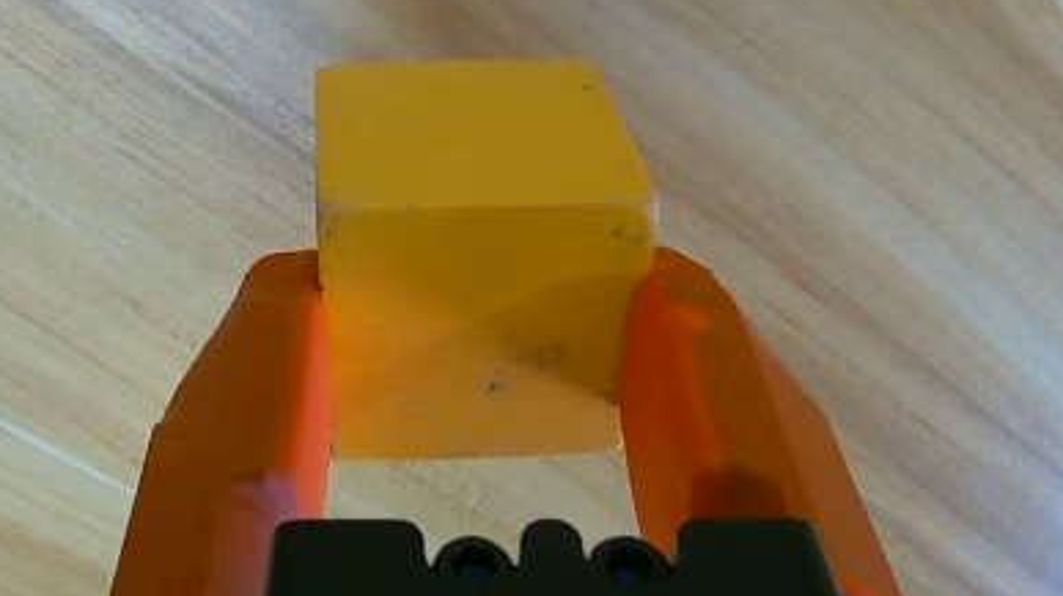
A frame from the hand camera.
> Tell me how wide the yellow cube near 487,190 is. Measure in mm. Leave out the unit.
40
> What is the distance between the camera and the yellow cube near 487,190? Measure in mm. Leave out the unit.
128
